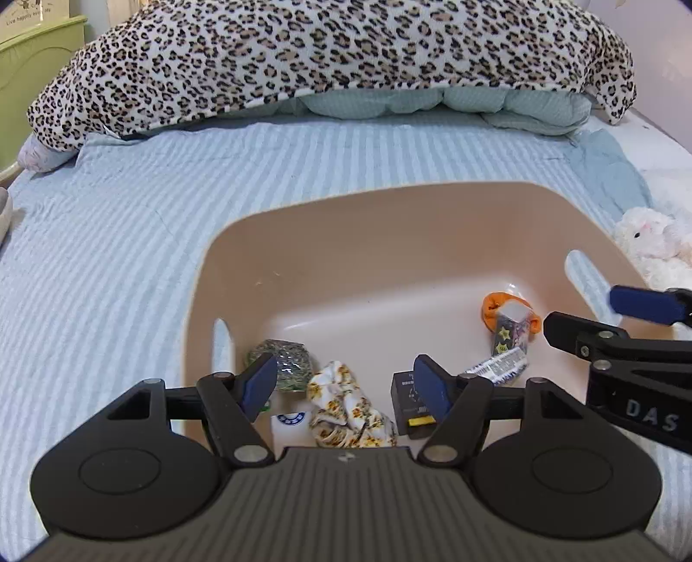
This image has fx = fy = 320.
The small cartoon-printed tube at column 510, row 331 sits 236 mm from the camera.
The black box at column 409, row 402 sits 208 mm from the camera.
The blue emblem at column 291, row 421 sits 219 mm from the camera.
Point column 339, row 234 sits 247 mm from the camera.
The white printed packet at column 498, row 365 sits 205 mm from the camera.
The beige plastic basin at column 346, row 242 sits 254 mm from the camera.
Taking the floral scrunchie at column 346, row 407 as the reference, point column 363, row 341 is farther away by 73 mm.
